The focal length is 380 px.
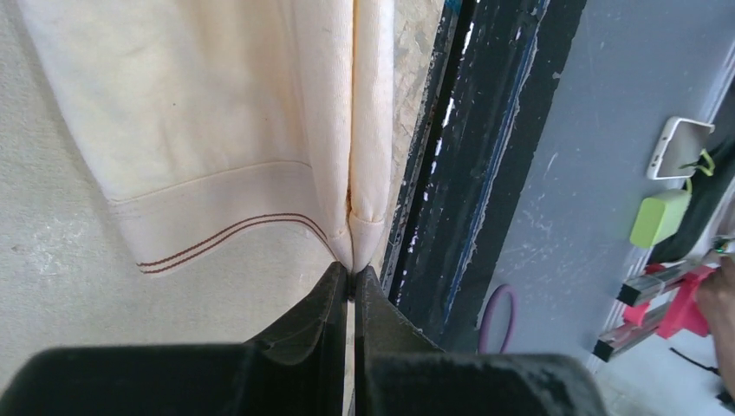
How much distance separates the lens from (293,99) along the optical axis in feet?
0.57

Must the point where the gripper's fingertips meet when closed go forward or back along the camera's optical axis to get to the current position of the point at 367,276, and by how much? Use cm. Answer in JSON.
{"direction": "back", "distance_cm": 2.2}

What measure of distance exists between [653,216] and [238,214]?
549mm

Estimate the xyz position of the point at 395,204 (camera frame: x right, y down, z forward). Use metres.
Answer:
(0.015, -0.004, 0.248)

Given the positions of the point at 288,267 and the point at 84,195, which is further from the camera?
the point at 288,267

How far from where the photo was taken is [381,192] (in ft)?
0.41

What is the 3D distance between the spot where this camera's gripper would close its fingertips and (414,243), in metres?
0.13

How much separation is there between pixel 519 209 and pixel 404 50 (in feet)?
0.61

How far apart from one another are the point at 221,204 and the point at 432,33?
0.495 feet

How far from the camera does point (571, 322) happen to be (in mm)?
517

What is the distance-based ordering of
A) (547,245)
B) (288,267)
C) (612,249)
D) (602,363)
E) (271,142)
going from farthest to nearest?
(602,363) > (612,249) > (547,245) > (288,267) > (271,142)

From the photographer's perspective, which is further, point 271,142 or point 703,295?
point 703,295

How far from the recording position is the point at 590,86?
1.069 ft

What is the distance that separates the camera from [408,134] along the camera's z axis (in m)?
0.23

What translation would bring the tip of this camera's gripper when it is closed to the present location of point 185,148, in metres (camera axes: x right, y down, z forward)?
(-0.073, -0.051, 0.012)

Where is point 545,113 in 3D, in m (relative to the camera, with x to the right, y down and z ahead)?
(0.139, -0.077, 0.299)

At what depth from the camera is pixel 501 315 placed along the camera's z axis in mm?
379

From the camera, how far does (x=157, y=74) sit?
0.472 feet

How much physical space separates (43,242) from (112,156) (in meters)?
0.04

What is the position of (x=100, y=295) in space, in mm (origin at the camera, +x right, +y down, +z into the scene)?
(-118, 37, 160)

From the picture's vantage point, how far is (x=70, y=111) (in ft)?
0.44

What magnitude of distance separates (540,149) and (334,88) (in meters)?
0.25

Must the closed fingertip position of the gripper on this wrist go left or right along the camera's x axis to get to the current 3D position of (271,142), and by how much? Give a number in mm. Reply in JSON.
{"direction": "left", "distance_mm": 40}

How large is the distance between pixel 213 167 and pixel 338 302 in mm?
101

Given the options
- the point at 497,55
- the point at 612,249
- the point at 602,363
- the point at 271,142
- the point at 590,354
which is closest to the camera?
the point at 271,142

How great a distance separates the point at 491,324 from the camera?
37.2 cm

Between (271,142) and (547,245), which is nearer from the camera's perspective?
(271,142)
